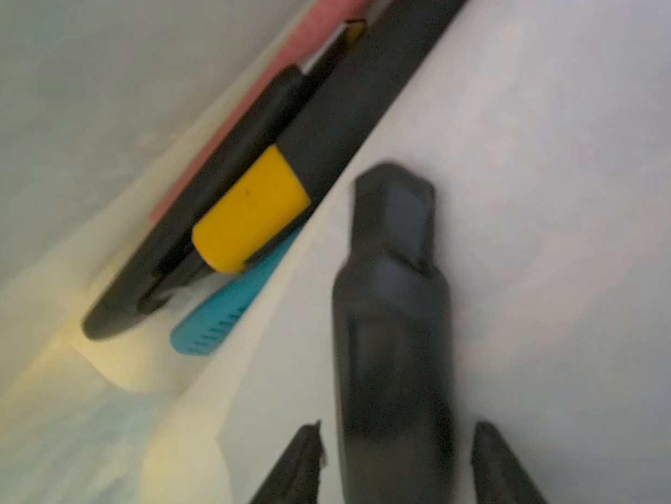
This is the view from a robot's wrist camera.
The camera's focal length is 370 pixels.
From the viewpoint of this photo, point (x=588, y=23) is 82 millimetres away.
The direct distance between point (x=553, y=469) and point (x=502, y=191) works out to 68 millimetres.
As far as I can tell, point (x=462, y=347) is 100 millimetres from the camera.
From the lens, point (x=598, y=178) is about 85 millimetres away.
The estimated depth of point (x=535, y=188) from the camera is 90 millimetres.
The camera is separated from point (x=502, y=191) by 94 millimetres.
In this image, the depth of point (x=553, y=469) is roughly 89 millimetres.
